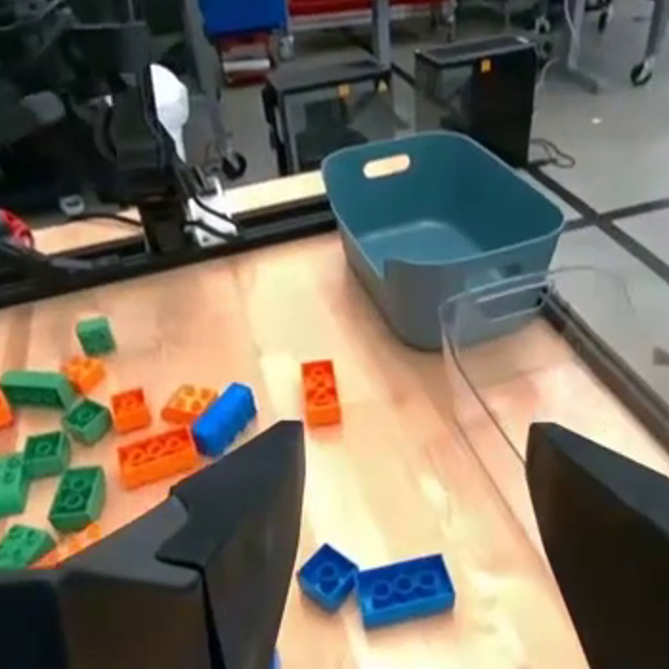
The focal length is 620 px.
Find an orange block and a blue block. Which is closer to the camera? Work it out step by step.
Orange block: pixel (155, 457), depth ≈ 52.1 cm
Blue block: pixel (406, 589), depth ≈ 42.8 cm
Depths: 42.8 < 52.1
Answer: blue block
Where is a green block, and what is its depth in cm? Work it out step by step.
Position in the image: (79, 501)
Edge pixels: (54, 499), (104, 499)
Apparent span = 104 − 54 = 50 px
Real span ≈ 3.9 cm
Depth = focal length × real span ÷ apparent span = 620 × 3.9 ÷ 50 = 48.4 cm
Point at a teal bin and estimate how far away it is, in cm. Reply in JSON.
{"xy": [452, 228], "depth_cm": 80.2}
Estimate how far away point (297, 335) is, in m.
0.666
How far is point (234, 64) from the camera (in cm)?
385.5
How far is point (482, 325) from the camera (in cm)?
61.3
